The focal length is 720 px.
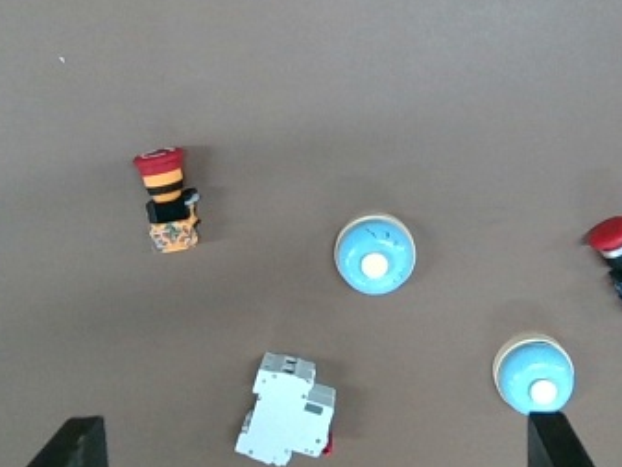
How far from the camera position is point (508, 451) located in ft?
2.00

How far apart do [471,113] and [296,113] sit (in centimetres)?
13.7

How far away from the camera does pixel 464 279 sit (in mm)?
578

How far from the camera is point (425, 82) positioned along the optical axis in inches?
21.38

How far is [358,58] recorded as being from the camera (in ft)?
1.78

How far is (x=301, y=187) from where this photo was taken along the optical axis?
571 mm

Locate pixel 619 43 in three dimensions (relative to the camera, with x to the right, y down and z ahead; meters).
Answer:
(0.237, -0.146, 0.522)

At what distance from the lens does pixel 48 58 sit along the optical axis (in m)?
0.56

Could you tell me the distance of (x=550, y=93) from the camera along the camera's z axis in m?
0.54

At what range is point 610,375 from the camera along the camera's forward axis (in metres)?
0.59

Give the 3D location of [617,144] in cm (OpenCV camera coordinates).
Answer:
(24.1, -6.9, 54.1)

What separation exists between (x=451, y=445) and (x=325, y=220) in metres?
0.22

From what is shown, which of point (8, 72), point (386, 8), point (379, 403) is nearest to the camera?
point (386, 8)

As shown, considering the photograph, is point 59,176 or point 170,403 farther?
point 170,403

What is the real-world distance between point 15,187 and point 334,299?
27.3 centimetres

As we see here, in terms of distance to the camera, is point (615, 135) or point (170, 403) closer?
point (615, 135)

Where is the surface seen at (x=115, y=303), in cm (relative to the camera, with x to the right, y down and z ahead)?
(-15.9, 5.6, 60.6)

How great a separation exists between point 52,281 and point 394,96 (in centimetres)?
31.6

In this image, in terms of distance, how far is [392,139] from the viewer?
21.89 inches

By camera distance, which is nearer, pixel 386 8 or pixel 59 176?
pixel 386 8

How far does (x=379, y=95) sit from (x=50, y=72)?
0.26 metres

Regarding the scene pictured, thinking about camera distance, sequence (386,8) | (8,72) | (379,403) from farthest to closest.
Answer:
(379,403)
(8,72)
(386,8)

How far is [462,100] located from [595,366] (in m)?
0.25
